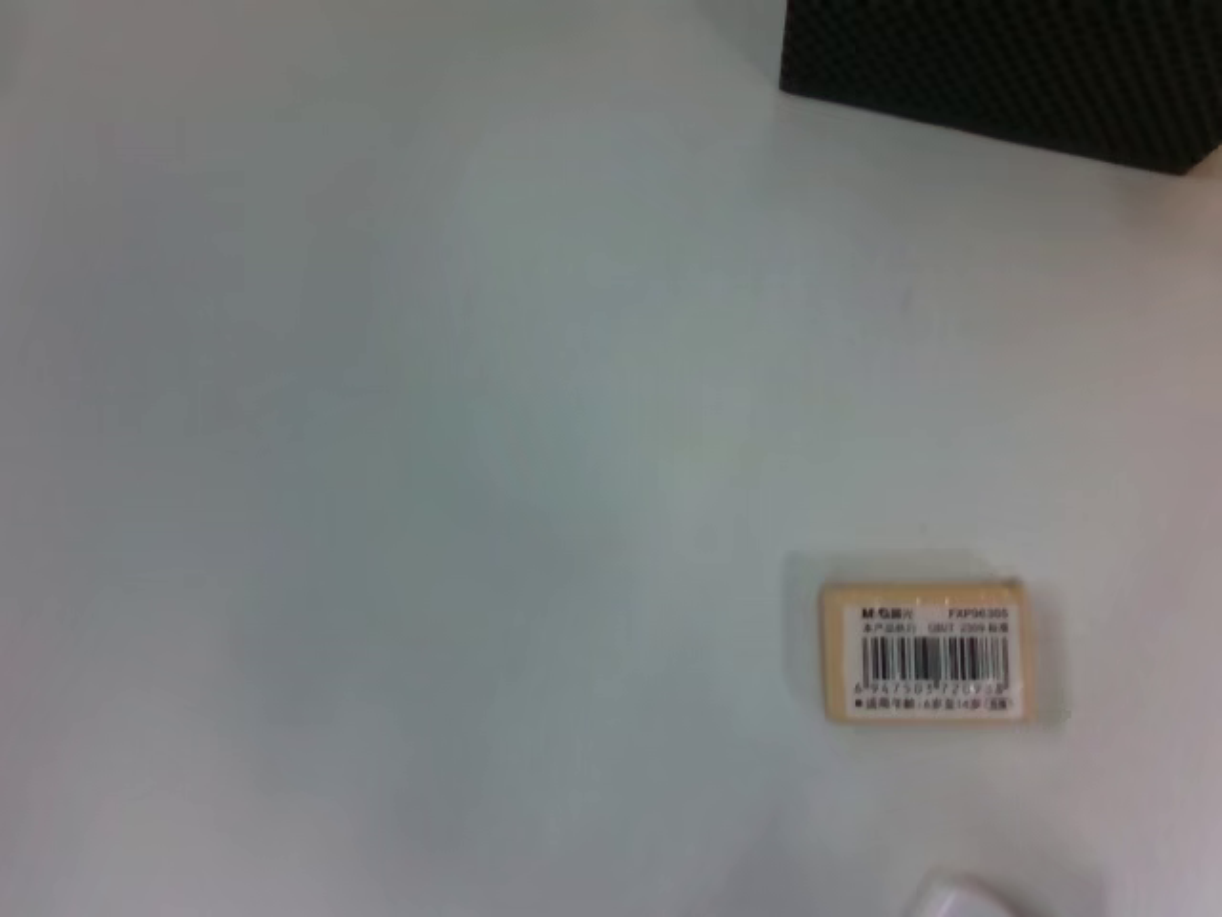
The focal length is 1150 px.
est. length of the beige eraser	3.1 cm.
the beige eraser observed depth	18.0 cm.
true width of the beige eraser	2.1 cm.
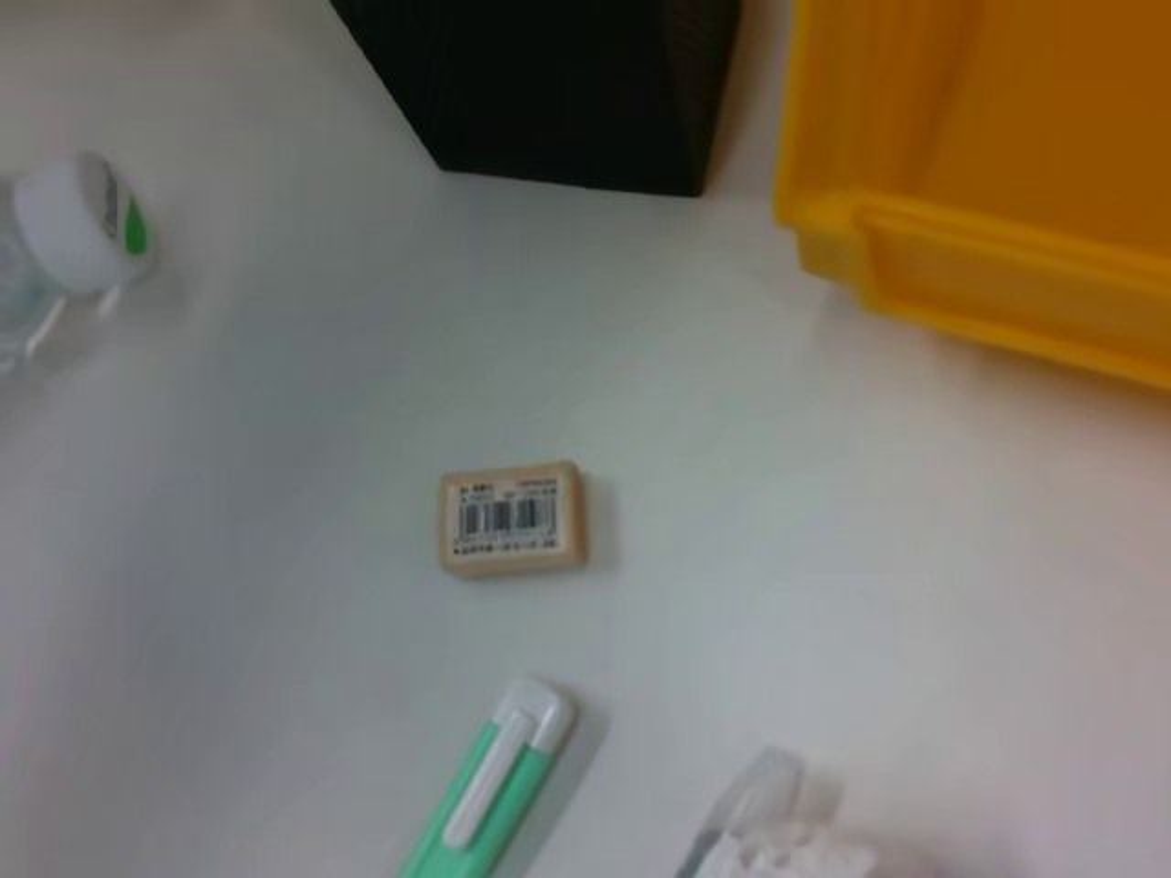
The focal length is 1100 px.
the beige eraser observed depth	24.3 cm.
